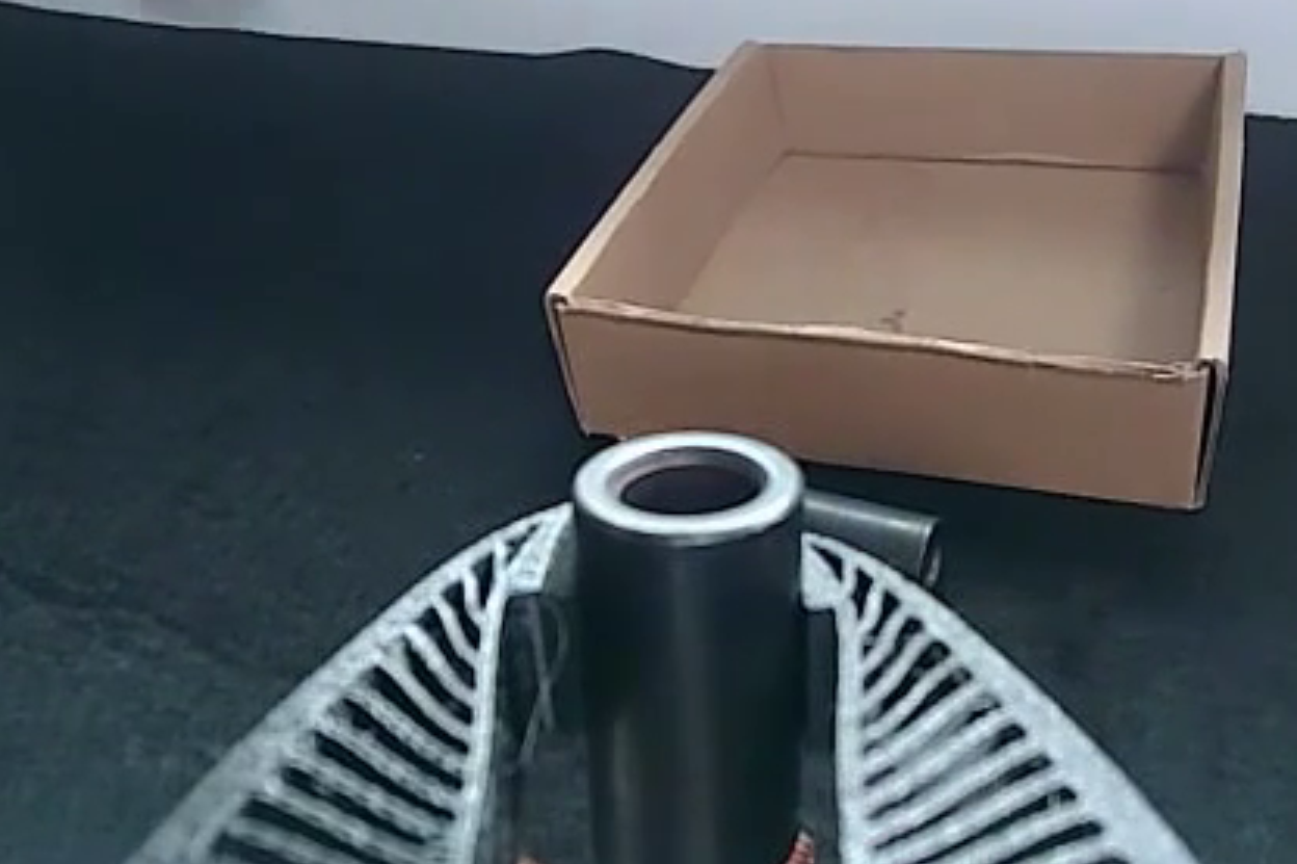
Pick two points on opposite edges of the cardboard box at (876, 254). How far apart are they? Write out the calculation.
True span ≈ 16.1 cm
Edge pixels: (595, 232), (1232, 283)
Span in pixels = sqrt((1232 - 595)^2 + (283 - 232)^2) = 639 px
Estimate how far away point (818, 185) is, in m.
0.476
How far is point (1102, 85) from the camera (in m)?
0.446
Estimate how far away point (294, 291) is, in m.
0.466
